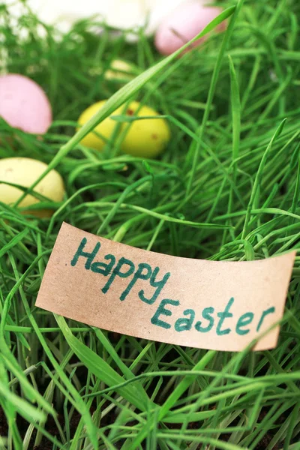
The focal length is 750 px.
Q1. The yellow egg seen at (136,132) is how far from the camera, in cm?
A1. 28.0

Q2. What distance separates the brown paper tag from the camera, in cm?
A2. 19.1

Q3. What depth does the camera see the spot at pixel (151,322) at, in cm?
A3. 18.8

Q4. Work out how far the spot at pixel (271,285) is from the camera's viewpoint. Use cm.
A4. 17.5

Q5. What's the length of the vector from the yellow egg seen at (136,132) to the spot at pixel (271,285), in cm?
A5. 12.1

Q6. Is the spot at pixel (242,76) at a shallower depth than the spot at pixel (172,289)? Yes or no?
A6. no

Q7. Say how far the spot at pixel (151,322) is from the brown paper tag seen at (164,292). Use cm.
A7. 0.8

